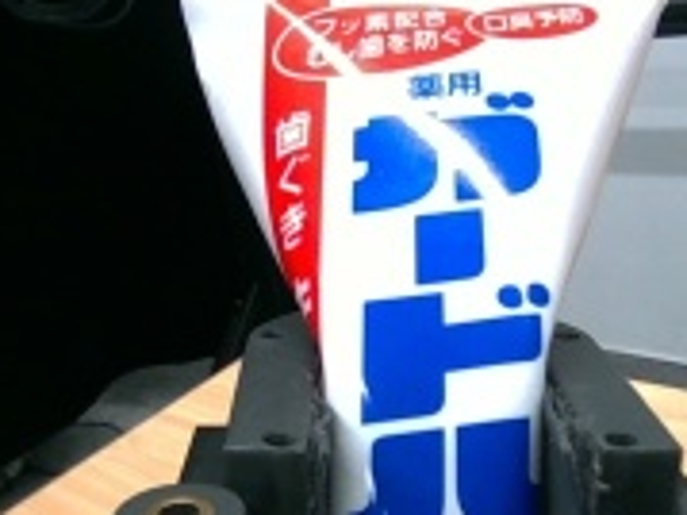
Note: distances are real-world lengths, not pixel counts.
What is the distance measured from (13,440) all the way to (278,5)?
4.534 ft

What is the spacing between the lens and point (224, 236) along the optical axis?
151.1cm

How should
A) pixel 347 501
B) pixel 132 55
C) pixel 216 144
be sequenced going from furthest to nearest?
pixel 216 144
pixel 132 55
pixel 347 501

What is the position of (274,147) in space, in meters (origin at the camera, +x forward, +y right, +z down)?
(0.089, -0.007, -0.011)

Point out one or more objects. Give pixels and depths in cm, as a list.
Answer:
- toothpaste tube [431,347]: 8.5 cm

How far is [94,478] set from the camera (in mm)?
438

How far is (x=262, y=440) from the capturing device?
0.243ft

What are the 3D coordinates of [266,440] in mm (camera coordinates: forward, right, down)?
(75, -7, 17)

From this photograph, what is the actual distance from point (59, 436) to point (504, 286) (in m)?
1.57

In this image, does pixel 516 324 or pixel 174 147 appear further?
pixel 174 147

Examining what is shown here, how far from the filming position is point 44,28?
125.5 centimetres

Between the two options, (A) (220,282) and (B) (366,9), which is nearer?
(B) (366,9)

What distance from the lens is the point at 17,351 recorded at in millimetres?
1307

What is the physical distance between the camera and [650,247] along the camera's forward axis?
140.4 centimetres

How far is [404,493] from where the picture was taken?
0.08 meters

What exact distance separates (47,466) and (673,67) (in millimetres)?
1231

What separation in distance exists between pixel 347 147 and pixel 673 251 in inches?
55.36

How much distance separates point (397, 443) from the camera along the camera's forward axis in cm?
8.3
